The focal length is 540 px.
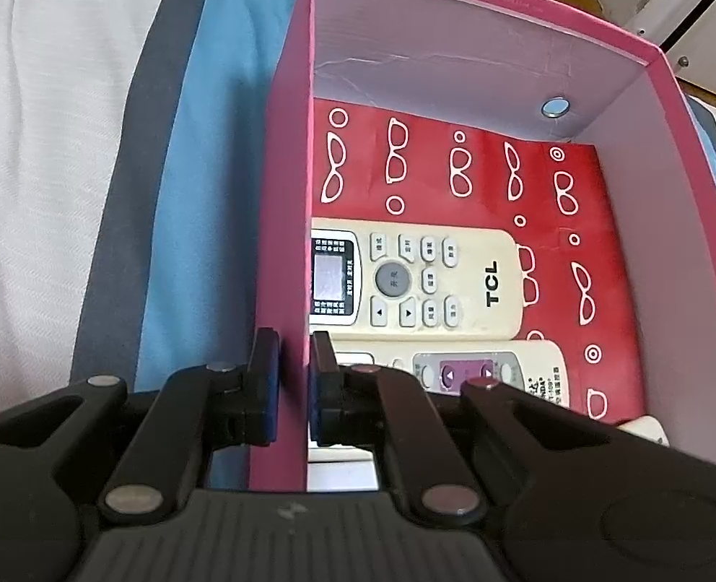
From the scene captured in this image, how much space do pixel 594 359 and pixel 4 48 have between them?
37.1 cm

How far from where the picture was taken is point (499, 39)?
0.240 meters

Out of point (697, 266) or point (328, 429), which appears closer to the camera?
point (328, 429)

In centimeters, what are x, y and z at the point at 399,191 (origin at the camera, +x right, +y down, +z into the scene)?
(2.1, -4.8, 26.2)

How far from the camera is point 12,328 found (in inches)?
7.85

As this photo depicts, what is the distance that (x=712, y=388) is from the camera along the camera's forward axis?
21.9 cm

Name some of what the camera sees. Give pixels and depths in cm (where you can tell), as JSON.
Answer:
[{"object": "cream TCL remote", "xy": [416, 281], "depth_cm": 23.8}, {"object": "pink box", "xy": [282, 176]}]

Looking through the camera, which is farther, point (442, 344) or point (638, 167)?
point (638, 167)

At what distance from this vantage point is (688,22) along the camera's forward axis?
1.118 metres

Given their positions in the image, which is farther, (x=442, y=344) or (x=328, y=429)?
(x=442, y=344)

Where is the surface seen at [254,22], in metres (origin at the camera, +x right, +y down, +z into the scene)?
(-0.062, -0.166, 0.302)

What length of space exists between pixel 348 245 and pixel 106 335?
4.46 inches

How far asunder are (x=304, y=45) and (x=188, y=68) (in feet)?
0.448

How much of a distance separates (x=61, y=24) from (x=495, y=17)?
0.250m

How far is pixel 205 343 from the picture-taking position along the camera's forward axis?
0.231m

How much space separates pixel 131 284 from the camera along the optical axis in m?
0.228

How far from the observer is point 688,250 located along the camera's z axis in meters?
0.239

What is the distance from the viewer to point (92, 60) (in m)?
0.259
